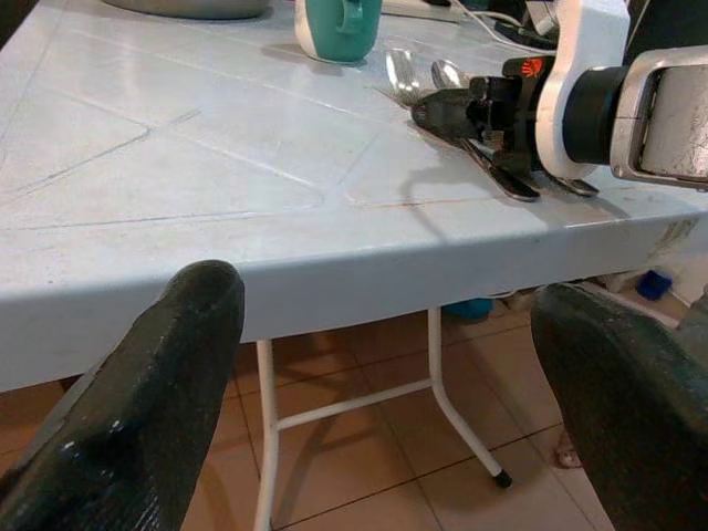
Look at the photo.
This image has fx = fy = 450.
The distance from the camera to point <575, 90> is 21.2 cm.
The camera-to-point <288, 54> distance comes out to 42.2 cm.
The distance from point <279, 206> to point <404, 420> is 84.8 cm.
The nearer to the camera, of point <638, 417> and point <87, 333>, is point <638, 417>.
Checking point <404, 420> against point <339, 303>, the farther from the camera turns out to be point <404, 420>.
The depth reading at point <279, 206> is 19.3 cm.
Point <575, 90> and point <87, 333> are 23.1 cm apart.
